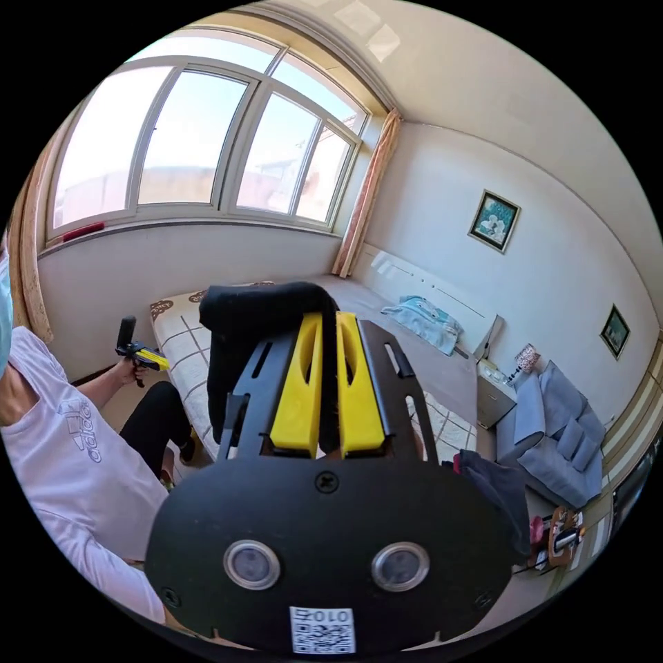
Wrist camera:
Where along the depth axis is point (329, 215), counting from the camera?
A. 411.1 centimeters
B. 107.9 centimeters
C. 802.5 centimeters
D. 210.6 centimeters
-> D
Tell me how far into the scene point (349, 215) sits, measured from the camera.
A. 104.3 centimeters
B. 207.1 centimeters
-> B
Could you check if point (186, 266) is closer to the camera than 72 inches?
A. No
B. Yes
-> B
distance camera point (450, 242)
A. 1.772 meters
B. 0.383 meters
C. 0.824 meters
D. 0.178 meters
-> A
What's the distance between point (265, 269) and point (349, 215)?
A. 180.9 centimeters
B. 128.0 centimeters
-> B
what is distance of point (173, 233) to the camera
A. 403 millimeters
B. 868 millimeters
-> B
